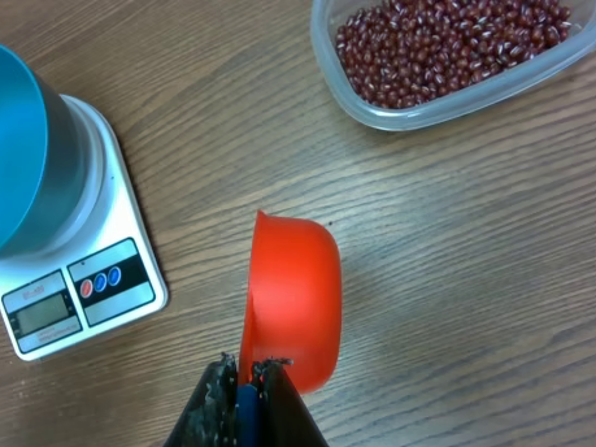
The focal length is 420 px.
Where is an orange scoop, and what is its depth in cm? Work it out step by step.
Pixel: (292, 312)
Edges: (248, 299), (340, 309)
Apparent size = sqrt((340 - 248)**2 + (309 - 299)**2) = 93 px
Actual size ~ 2.9 cm
Distance from the camera = focal length * actual size / apparent size = 420 * 2.9 / 93 = 13.1 cm
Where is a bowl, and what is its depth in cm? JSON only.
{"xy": [413, 121], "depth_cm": 24.4}
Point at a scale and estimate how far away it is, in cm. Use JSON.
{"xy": [82, 286], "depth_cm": 35.3}
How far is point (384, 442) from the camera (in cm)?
29.5
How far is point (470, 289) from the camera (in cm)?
29.1
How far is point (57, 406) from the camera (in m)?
0.370
